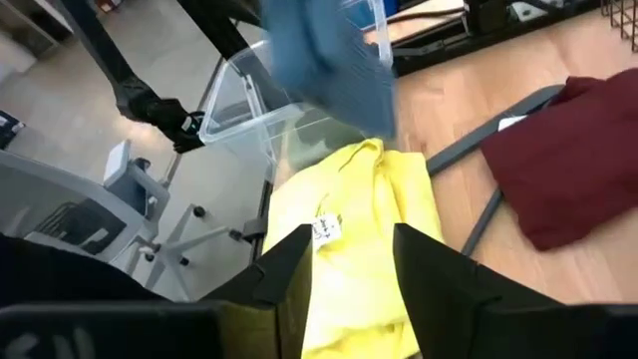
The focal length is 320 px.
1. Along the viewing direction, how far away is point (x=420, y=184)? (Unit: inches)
14.4
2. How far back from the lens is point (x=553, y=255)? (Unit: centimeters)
29.3
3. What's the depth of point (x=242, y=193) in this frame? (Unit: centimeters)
186.5
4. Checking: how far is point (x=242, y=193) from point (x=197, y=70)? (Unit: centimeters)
206.9
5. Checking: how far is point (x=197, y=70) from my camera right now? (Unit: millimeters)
3316
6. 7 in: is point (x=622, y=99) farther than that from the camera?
yes
